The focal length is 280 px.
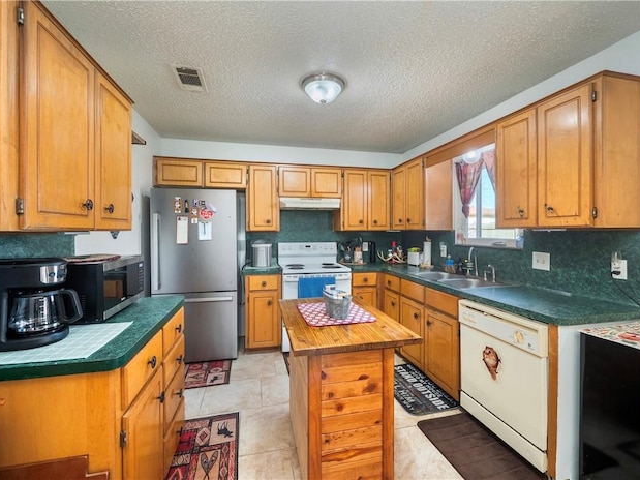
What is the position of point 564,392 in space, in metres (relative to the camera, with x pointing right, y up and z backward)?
(1.27, -0.79, -1.44)

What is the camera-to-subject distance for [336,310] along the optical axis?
60.5 inches

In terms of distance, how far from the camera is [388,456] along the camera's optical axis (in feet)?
4.47

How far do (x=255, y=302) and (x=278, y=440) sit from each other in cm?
152

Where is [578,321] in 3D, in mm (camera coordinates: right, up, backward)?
(1328, -416, -1428)

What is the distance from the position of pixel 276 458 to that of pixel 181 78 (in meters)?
2.62

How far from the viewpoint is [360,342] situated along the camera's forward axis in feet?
4.06

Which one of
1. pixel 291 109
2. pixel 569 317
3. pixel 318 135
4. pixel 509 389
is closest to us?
pixel 569 317

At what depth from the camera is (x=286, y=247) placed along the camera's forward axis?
3731 mm

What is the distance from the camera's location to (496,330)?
1749mm

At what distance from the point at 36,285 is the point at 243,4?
4.97 ft

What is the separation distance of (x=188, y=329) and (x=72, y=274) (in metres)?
1.83

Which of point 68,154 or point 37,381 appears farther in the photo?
point 68,154

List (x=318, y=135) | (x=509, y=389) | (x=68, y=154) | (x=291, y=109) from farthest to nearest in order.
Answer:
1. (x=318, y=135)
2. (x=291, y=109)
3. (x=509, y=389)
4. (x=68, y=154)

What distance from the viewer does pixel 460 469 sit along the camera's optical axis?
1594 millimetres

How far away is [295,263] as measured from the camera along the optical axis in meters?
3.74

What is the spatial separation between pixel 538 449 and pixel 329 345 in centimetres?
137

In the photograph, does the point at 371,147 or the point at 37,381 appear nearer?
the point at 37,381

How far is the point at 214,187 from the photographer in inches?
130

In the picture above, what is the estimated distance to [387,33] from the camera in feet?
5.15

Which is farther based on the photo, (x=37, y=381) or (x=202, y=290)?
(x=202, y=290)

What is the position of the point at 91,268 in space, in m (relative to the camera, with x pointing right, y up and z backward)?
(-1.04, -0.13, -1.28)

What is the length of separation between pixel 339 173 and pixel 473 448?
2.95 m
